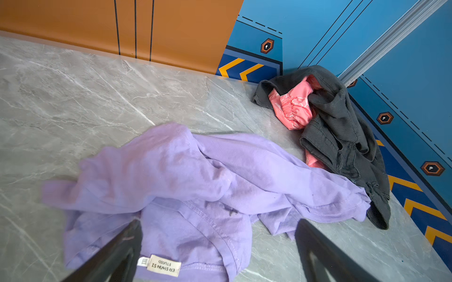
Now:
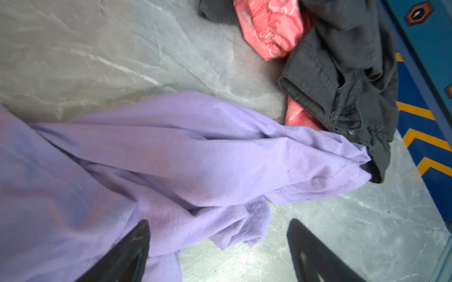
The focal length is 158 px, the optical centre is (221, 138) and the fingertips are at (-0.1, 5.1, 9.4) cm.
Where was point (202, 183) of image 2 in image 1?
[269, 174]
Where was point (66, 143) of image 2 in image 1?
[200, 145]
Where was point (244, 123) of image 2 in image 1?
[284, 156]
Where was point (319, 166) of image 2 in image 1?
[334, 191]
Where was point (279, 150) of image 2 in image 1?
[306, 176]
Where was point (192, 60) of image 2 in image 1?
[248, 122]
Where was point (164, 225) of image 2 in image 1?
[249, 193]
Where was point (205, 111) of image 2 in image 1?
[263, 144]
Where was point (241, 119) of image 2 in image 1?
[282, 153]
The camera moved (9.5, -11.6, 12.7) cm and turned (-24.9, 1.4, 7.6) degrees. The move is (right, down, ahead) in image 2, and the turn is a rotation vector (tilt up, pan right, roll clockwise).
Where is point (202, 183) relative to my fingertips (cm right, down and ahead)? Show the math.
Match in image 1: (269, 174)
Lens distortion: small
Corrected for the turn = (269, 174) rotated by (24.9, -1.4, -7.6) degrees = (265, 98)
Parallax in y = 98 - 183 = -85 px
Pixels from centre = 98 - 138 = -40 px
Depth = (focal length × move down - pixels from centre × move ahead) / parallax = (158 × (-11.6) - (-40) × 12.7) / (-85) = (-1832.8 - (-508)) / (-85) = -1324.8 / (-85) = 15.6 cm
Right of the camera ≈ -1.9 cm
Down from the camera ≈ 4.1 cm
From the fingertips = (right, down, depth) - fingertips = (-1.9, 4.1, 15.6) - (-0.1, 5.1, 9.4) = (-1.8, -1.0, 6.2) cm
Between the fingers? no
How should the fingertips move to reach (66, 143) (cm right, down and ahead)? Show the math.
Match in image 1: (200, 145)
Lens distortion: small
Corrected for the turn = (200, 145) rotated by (24.9, -1.4, -7.6) degrees = (191, 76)
Parallax in x = 191 - 66 = 125 px
Pixels from centre = 191 - 221 = -30 px
Depth = (focal length × move right - pixels from centre × move ahead) / parallax = (158 × 9.5 - (-30) × 12.7) / 125 = (1501 - (-381)) / 125 = 1882 / 125 = 15.1 cm
Right of the camera = (x - centre x) × depth / focal length = (66 - 221) × 15.1 / 158 = -14.8 cm
Down from the camera = (y - centre y) × depth / focal length = (143 - 138) × 15.1 / 158 = 0.5 cm
From the fingertips = (right, down, depth) - fingertips = (-14.8, 0.5, 15.1) - (-0.1, 5.1, 9.4) = (-14.7, -4.6, 5.7) cm
Between the fingers? no
